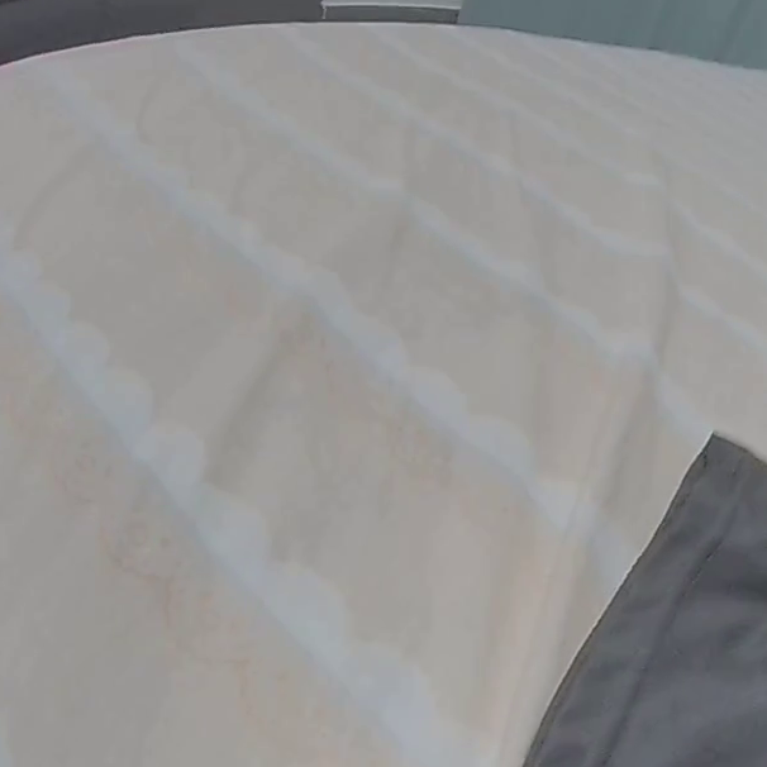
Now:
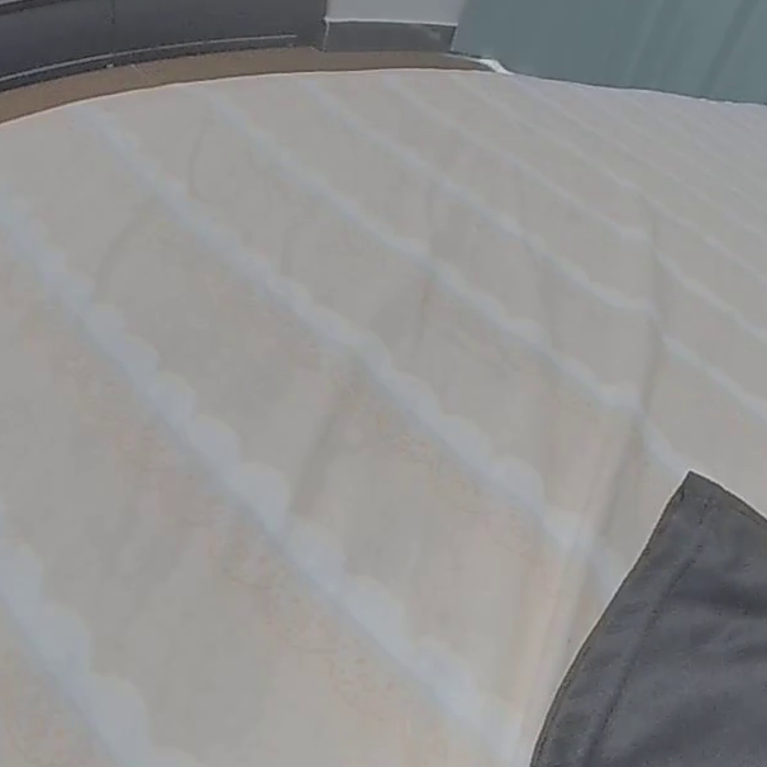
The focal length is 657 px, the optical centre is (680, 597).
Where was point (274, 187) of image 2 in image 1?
[232, 127]
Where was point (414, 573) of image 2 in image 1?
[359, 559]
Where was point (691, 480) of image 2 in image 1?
[716, 443]
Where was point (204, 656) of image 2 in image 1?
[82, 669]
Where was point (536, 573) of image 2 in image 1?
[519, 558]
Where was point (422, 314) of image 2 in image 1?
[390, 253]
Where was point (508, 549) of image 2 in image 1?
[483, 527]
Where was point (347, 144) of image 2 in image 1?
[320, 86]
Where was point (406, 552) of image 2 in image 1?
[351, 531]
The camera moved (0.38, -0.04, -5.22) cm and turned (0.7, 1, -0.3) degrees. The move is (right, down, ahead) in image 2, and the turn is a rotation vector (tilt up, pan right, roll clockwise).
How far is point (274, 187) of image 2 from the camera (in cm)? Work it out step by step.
In image 1: (232, 127)
Lens distortion: too large to triangulate
Estimated depth ≈ 27.9 cm
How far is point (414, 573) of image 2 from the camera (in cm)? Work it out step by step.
In image 1: (359, 559)
Lens distortion: too large to triangulate
Estimated depth ≈ 20.6 cm
